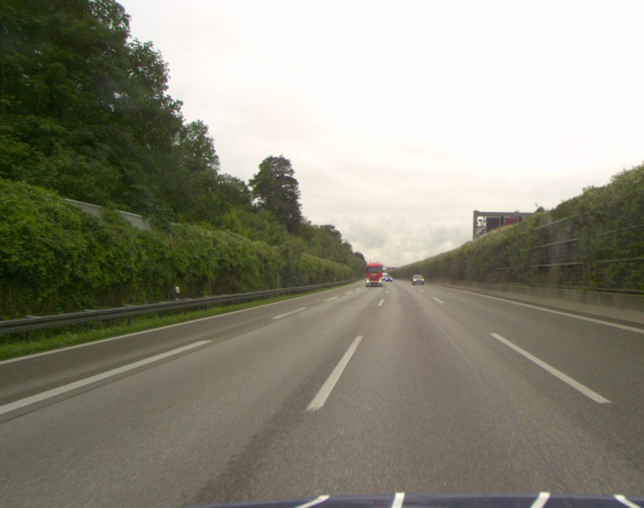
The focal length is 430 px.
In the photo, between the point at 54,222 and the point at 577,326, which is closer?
the point at 577,326

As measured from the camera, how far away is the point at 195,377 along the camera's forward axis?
7.88 metres

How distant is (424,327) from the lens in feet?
43.1

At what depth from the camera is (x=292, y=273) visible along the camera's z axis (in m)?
43.1

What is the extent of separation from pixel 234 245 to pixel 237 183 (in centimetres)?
4239

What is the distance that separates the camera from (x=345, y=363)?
8.31m

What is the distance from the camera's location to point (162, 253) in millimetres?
20279

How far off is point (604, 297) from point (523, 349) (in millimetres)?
6430

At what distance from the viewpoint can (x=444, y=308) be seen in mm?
19507

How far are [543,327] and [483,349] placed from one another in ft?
14.1

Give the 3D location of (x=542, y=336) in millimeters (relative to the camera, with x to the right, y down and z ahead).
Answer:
(5657, 2105, 9948)

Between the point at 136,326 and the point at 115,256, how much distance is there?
8.57 feet

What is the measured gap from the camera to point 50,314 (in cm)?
1515

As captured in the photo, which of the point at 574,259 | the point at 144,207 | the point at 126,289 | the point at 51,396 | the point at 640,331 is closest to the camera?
the point at 51,396

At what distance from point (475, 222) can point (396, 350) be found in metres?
37.8

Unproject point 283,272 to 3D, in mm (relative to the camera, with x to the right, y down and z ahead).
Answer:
(-3178, 1889, 42689)

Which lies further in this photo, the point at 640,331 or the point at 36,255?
the point at 36,255

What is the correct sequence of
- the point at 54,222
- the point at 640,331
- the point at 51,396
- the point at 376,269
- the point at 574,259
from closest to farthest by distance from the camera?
the point at 51,396 < the point at 640,331 < the point at 54,222 < the point at 574,259 < the point at 376,269

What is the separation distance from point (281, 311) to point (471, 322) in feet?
35.6

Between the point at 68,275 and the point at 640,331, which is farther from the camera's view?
the point at 68,275

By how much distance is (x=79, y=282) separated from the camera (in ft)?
52.0

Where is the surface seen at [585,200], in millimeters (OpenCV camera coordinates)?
(10767, -2191, 15846)

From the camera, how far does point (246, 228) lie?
38977mm
